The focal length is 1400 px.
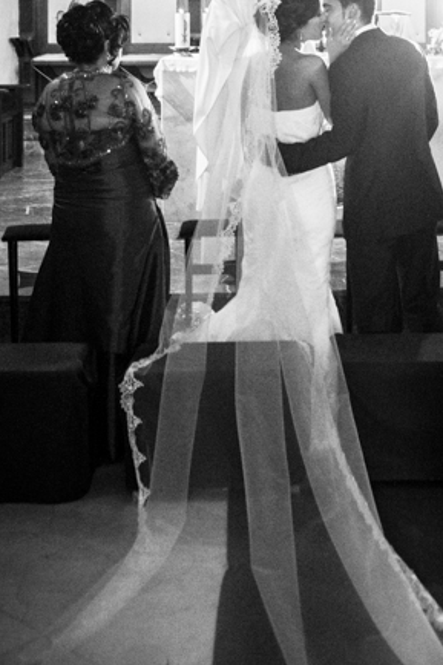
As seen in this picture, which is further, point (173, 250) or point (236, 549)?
point (173, 250)

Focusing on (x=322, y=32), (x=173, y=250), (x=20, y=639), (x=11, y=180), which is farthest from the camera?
(x=11, y=180)

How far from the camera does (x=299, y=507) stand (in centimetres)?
453

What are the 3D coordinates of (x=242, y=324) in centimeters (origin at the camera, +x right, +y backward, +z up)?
(7, -462, 3)

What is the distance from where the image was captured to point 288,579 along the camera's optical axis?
3.90 m

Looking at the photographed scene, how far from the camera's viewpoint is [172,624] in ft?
12.4

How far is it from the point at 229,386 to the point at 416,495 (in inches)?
28.3

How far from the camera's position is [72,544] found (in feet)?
14.3

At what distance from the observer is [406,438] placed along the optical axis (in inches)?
185

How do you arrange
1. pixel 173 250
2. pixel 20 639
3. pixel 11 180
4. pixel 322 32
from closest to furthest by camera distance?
1. pixel 20 639
2. pixel 322 32
3. pixel 173 250
4. pixel 11 180

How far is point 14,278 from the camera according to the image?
18.2ft

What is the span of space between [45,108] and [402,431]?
165cm

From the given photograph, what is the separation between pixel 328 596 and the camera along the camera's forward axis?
12.8 ft

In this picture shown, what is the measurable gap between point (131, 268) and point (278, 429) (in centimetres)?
103

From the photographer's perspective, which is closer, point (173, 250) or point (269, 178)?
point (269, 178)

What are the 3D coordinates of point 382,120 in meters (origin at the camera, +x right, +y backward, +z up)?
(0.58, -4.97, 0.76)

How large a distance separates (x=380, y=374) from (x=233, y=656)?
1340mm

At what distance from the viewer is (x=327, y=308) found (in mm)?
4883

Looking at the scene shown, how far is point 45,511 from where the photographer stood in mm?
4652

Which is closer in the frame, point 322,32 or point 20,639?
point 20,639

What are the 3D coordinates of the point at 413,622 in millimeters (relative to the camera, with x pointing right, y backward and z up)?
(486, -3605, -731)

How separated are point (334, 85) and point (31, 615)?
2.15 metres

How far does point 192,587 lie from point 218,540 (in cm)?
37
